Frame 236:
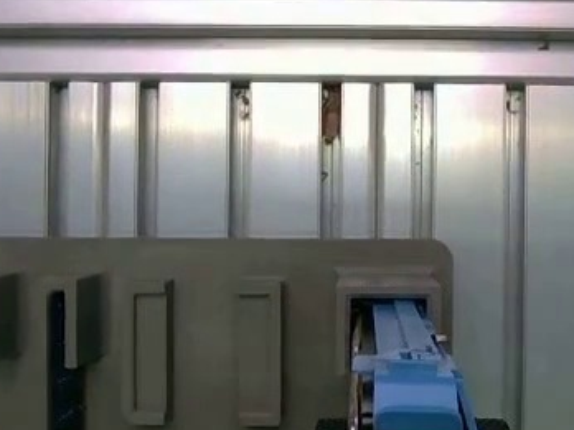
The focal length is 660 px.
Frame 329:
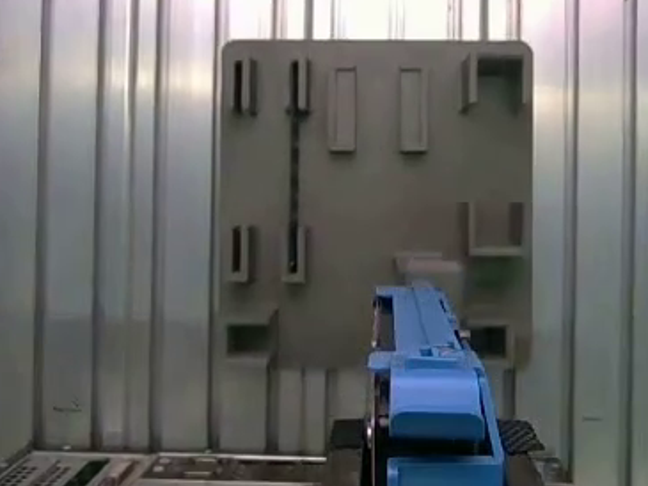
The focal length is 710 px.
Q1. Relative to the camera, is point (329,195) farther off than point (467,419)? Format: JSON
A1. {"value": true}

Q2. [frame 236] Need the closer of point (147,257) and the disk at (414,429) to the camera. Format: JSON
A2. {"value": "disk at (414,429)"}

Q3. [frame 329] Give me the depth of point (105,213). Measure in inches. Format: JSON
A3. {"value_in": 19.5}

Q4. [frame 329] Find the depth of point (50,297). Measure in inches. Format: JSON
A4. {"value_in": 19.7}

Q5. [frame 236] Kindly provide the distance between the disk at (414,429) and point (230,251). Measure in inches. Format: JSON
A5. {"value_in": 6.5}

